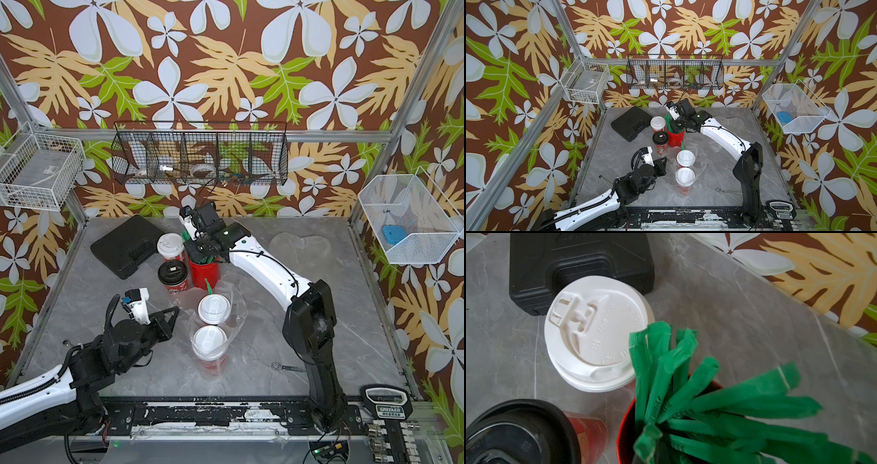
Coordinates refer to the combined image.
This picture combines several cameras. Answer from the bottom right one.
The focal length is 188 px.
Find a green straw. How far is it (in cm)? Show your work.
Pixel: (646, 442)
Edge pixels: (634, 443), (656, 448)
Size in pixels = √((656 - 634)² + (448 - 443)²) = 23 px
Actual size ≈ 1.0 cm
Depth = focal length × actual size / size in pixels = 188 × 1.0 / 23 = 8.2 cm
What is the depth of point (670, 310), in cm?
34.5
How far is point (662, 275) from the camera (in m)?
0.365
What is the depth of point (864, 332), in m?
0.335
